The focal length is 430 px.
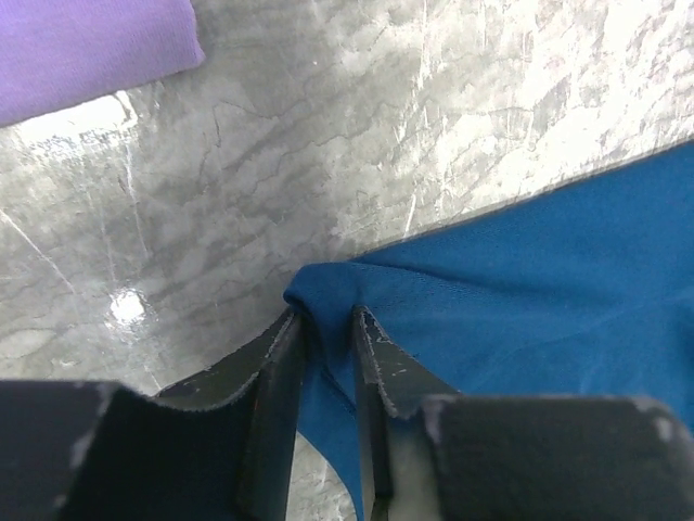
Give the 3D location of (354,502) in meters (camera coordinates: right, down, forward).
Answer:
(0.004, 0.110, 0.195)

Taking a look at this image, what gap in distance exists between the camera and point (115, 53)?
0.313 ft

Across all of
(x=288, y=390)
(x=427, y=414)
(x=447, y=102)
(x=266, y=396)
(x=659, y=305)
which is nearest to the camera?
(x=427, y=414)

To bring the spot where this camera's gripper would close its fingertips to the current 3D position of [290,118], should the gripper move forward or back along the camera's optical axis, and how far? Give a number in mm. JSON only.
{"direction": "back", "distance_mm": 20}

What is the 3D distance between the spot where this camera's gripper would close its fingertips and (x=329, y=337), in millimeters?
13

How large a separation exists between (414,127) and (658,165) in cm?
12.1

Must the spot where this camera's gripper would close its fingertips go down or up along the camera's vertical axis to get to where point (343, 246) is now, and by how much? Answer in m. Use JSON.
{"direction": "up", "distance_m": 0.023}

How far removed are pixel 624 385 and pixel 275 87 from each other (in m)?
0.233

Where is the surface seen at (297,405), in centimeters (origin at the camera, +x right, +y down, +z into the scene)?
(-1.6, 4.7, 14.1)

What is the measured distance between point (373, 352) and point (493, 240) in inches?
3.59

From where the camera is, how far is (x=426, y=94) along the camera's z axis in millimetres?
142

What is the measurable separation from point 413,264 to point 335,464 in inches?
3.69

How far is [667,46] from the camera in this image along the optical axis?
168 mm

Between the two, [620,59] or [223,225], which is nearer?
[223,225]

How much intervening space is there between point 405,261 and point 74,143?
110 mm

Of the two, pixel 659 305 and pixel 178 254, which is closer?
pixel 178 254

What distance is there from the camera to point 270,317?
15.0 cm

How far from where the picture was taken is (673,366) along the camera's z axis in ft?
0.770

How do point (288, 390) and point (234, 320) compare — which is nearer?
point (288, 390)

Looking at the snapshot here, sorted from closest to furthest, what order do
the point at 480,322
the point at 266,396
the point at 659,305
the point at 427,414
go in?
1. the point at 427,414
2. the point at 266,396
3. the point at 480,322
4. the point at 659,305

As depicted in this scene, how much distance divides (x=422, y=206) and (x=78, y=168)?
0.109 metres

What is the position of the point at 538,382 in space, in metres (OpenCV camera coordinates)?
(0.093, 0.058, 0.204)

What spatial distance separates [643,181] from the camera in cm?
18.4

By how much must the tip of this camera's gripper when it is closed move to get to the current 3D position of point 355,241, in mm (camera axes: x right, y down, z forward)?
(9, -25, 2)

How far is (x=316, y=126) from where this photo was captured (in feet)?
0.437

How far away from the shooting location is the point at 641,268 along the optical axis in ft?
0.648

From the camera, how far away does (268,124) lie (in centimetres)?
12.8
